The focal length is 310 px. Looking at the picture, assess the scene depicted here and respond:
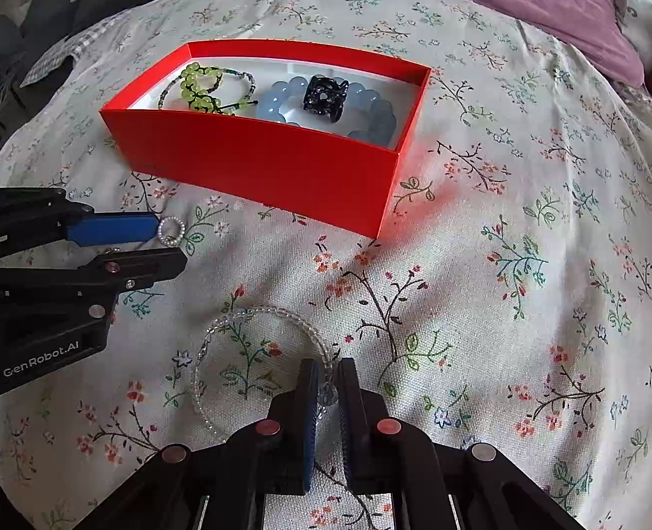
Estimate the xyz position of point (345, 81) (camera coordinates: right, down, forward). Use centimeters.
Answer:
(1.0, -9.7, 14.0)

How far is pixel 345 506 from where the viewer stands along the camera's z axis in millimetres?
89

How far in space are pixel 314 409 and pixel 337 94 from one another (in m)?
0.139

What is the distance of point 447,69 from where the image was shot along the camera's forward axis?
0.225 metres

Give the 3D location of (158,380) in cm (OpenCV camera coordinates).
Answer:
(-7.9, 5.3, 12.1)

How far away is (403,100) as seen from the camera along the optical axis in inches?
5.69

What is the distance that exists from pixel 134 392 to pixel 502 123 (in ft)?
0.991

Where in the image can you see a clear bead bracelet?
(253, 313)

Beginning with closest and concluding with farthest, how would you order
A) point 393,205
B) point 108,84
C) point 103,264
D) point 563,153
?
point 103,264
point 393,205
point 563,153
point 108,84

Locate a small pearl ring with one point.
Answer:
(172,231)

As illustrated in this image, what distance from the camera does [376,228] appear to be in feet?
0.474

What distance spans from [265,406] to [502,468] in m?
0.090

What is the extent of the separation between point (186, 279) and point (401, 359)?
0.363ft

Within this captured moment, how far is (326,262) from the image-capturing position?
0.144 metres

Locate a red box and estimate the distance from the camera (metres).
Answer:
(267, 164), 0.133 metres

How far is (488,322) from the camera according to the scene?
0.418ft

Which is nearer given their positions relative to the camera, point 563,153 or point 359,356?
point 359,356

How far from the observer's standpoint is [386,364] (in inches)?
4.73

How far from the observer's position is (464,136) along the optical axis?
190mm

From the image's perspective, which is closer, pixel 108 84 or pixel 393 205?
pixel 393 205
